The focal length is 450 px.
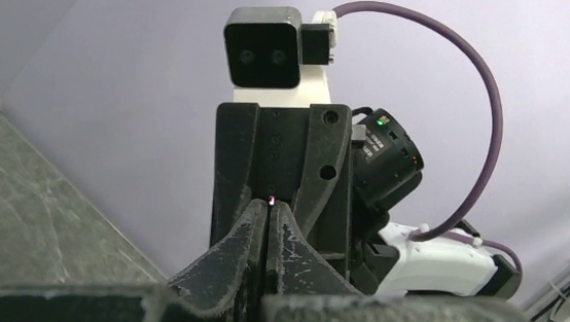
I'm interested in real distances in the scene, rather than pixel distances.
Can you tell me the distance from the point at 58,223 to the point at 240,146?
2.053 feet

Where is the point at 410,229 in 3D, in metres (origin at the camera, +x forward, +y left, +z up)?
(0.445, -0.126, -0.069)

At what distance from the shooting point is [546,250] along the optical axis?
0.802 meters

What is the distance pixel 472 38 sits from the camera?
775 millimetres

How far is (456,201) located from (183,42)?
58.6cm

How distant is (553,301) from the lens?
2.582 feet

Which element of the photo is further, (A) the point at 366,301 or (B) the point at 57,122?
(B) the point at 57,122

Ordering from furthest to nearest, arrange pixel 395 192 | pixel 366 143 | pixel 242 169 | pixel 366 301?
pixel 395 192 > pixel 366 143 > pixel 242 169 > pixel 366 301

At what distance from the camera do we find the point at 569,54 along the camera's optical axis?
2.487ft

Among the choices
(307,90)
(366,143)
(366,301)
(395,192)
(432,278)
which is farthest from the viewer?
(432,278)

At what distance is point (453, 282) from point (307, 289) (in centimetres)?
42.7

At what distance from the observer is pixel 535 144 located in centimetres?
78.2

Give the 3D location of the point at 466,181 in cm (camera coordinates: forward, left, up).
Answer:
(80.1, -33.0, -3.7)

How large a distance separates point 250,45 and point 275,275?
185mm

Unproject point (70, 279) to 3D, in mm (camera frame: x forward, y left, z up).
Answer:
(655, 315, -174)

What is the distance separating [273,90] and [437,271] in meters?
0.276

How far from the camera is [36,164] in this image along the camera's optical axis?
31.78 inches

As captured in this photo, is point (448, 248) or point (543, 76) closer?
point (448, 248)

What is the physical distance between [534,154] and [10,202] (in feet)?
2.879

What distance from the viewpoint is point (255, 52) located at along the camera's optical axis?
250mm

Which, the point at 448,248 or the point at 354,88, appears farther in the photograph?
the point at 354,88

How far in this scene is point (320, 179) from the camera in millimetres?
208

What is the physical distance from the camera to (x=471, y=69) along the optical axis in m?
0.778
